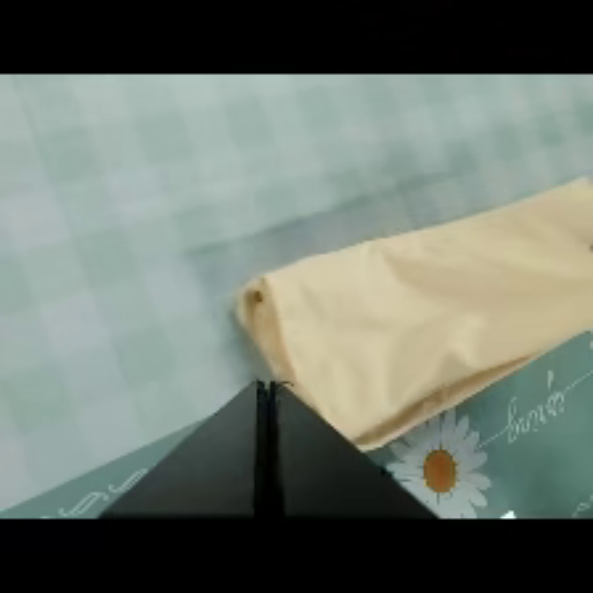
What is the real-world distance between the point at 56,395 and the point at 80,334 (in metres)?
0.044

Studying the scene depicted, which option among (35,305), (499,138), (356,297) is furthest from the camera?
(499,138)

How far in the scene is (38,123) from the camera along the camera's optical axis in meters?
0.447

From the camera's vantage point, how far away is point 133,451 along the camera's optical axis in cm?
44.0

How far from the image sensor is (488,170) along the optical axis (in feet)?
2.168

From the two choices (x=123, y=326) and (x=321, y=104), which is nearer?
(x=123, y=326)

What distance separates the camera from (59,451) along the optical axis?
41.7 cm

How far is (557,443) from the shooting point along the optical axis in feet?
2.105

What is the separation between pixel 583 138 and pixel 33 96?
615 millimetres

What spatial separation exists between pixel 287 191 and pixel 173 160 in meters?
0.101

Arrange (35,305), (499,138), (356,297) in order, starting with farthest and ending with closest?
(499,138), (356,297), (35,305)

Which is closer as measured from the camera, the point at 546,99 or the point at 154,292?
the point at 154,292

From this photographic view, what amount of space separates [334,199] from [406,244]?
75 mm

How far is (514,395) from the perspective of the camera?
0.624 metres

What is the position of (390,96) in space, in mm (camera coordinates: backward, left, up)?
(-612, -110, 203)

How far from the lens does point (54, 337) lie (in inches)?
16.85

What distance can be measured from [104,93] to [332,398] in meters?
0.288

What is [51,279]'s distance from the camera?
1.423ft

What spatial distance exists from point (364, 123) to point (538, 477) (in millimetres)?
382

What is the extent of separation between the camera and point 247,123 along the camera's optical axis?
1.739ft

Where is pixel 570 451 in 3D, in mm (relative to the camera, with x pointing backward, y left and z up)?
(-649, -300, -148)

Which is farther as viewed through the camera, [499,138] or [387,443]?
[499,138]

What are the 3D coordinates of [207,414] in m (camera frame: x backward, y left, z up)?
(-0.471, 0.051, -0.080)
